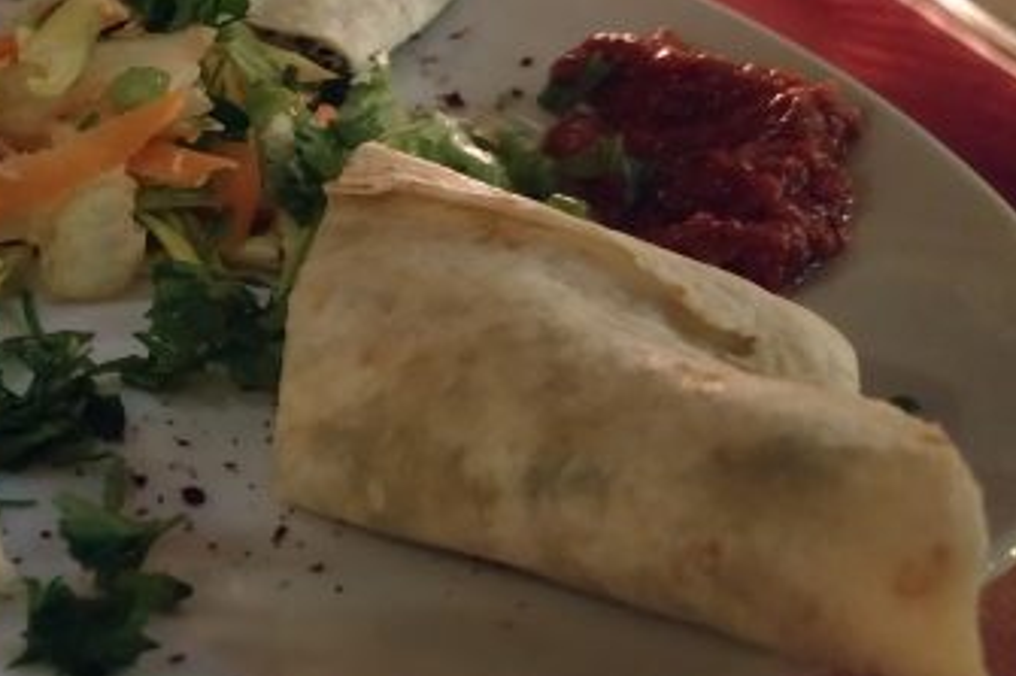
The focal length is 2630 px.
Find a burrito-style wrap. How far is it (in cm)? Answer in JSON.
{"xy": [623, 431], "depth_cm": 41.9}
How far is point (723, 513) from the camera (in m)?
0.406
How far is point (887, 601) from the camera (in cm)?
38.9
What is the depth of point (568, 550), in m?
0.419
